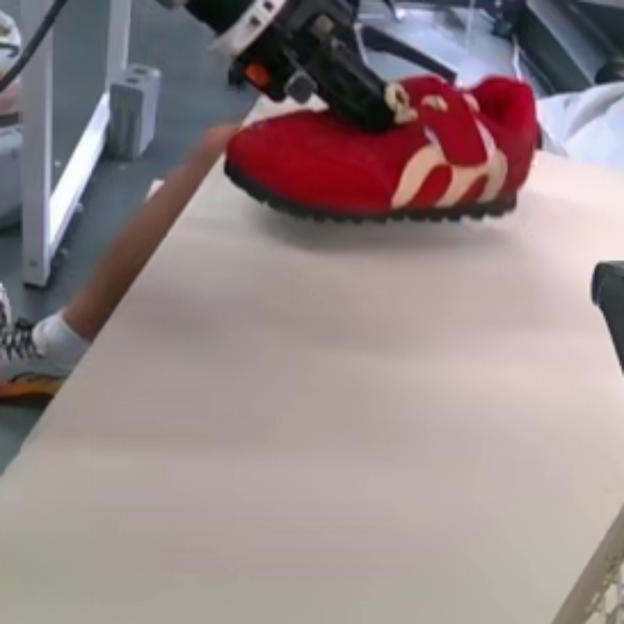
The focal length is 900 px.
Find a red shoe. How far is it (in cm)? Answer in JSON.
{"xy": [456, 158], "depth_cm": 44.7}
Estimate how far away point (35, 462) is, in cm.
33.3
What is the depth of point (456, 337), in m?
0.423
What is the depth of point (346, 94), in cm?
44.0
